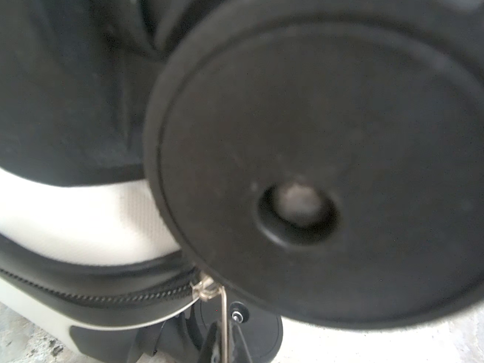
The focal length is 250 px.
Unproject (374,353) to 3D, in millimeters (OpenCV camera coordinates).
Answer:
(104, 127, 202)

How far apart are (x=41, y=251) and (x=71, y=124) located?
0.046 meters

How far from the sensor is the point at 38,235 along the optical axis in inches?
2.79

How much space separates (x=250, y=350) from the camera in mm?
149

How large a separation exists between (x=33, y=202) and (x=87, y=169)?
0.076 feet

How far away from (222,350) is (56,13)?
8.9 centimetres

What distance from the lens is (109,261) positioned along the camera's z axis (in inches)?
3.03

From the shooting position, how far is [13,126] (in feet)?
0.181

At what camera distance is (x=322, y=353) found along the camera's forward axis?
19.0cm

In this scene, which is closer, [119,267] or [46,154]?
[46,154]

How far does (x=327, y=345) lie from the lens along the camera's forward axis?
19.6cm

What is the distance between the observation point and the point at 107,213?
2.70 inches

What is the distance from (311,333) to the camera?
7.85 inches

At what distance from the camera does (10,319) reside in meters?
0.150

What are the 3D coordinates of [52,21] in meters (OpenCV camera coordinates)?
(-0.038, -0.030, 0.047)

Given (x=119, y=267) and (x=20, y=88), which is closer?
(x=20, y=88)

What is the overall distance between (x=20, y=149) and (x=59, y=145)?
0.011 metres

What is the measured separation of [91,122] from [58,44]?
0.015 m

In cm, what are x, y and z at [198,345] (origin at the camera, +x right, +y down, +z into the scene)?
(-2.5, 8.7, 13.7)

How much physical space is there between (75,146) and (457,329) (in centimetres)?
32.7
